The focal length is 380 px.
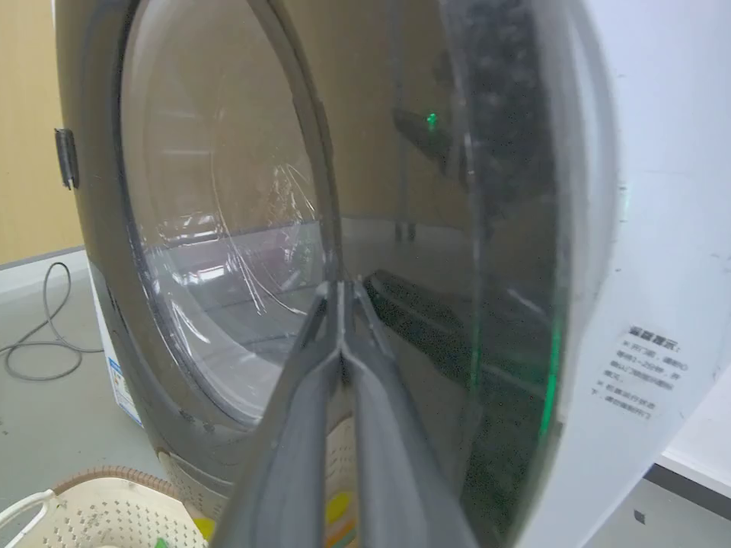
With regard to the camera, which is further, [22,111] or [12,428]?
[22,111]

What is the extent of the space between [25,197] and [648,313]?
1.154 metres

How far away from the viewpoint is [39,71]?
2.411ft

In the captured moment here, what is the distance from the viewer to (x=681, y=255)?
0.585 feet

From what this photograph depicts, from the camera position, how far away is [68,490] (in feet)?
1.208

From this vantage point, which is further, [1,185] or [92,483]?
[1,185]

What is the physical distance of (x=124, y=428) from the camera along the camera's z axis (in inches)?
23.87

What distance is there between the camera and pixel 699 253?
17.5 centimetres

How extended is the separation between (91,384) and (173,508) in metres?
0.419

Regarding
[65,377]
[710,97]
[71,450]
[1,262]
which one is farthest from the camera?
[1,262]

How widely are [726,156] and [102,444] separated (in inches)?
31.15

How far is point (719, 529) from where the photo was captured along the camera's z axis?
0.650m

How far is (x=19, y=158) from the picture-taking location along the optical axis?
2.512ft

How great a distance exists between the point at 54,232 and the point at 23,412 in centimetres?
51.3

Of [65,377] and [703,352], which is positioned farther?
[65,377]

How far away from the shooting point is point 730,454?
642 mm

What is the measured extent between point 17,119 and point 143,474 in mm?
843

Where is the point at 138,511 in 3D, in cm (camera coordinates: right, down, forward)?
(-27.0, 28.4, 41.1)

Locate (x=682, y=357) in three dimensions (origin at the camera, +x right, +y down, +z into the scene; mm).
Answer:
(151, 40, 184)

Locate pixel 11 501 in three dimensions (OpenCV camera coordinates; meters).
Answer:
(-0.504, 0.326, 0.465)

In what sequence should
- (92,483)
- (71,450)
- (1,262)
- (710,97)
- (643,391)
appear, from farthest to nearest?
1. (1,262)
2. (71,450)
3. (92,483)
4. (643,391)
5. (710,97)

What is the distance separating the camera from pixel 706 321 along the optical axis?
0.590 ft

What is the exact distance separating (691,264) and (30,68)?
3.682ft
